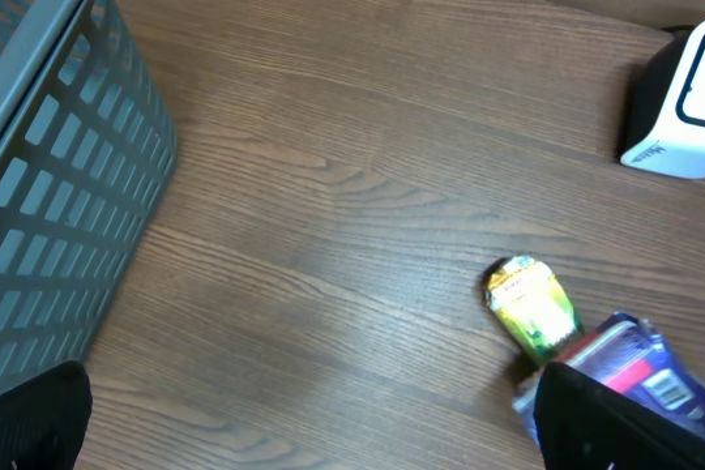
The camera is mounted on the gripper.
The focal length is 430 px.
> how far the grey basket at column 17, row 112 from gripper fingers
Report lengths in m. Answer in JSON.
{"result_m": 0.183}
